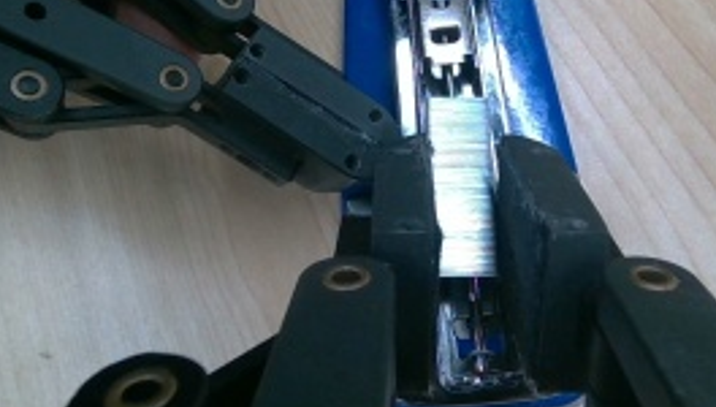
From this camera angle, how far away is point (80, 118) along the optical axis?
10.6 cm

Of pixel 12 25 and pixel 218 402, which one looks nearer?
pixel 218 402

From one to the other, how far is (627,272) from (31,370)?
5.70 inches

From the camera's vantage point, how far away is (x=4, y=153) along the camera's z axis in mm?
173

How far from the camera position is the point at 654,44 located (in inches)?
5.89

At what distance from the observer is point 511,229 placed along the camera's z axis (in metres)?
0.084

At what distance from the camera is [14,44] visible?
99 millimetres

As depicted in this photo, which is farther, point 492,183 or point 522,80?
point 522,80

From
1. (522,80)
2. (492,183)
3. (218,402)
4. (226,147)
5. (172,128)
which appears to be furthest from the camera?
(172,128)

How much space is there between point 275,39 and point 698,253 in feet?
0.356

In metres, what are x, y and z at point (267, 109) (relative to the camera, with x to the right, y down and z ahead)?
(-0.017, -0.018, 0.111)

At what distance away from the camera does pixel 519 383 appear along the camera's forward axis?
100 millimetres

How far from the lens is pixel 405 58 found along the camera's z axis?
133 mm

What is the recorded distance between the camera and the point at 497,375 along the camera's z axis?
100 millimetres

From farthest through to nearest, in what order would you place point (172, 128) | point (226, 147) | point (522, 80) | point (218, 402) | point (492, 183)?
point (172, 128), point (522, 80), point (226, 147), point (492, 183), point (218, 402)

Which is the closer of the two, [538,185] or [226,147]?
[538,185]

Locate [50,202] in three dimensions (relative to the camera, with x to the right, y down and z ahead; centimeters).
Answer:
(-8.2, -0.1, 16.7)

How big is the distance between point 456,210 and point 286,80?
0.044m

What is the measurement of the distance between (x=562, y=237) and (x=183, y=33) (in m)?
0.089

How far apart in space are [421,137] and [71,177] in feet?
0.374

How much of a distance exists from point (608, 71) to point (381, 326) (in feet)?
0.390

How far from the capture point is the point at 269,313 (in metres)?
0.149

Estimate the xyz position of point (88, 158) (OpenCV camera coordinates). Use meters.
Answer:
(-0.073, -0.013, 0.168)
